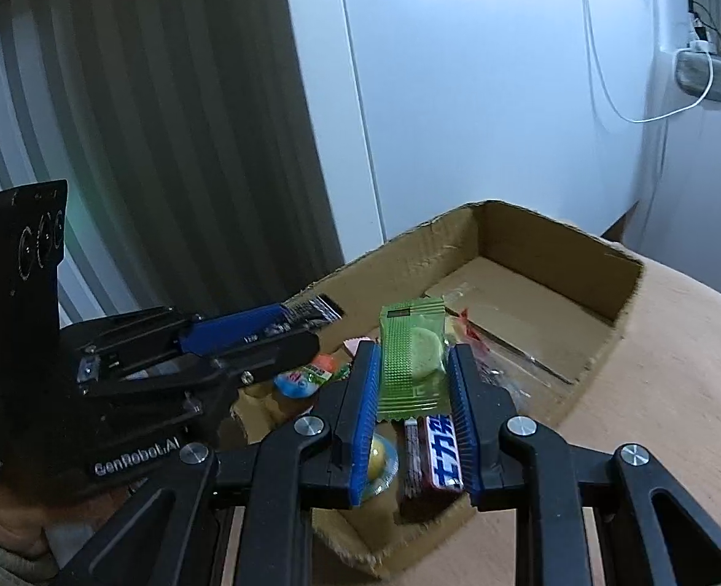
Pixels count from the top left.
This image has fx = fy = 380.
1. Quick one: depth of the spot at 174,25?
roughly 0.23 metres
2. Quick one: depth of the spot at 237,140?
roughly 0.31 metres
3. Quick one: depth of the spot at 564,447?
roughly 0.07 metres
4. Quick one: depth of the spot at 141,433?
roughly 0.10 metres
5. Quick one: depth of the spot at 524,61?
roughly 0.28 metres
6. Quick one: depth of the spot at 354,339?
roughly 0.29 metres
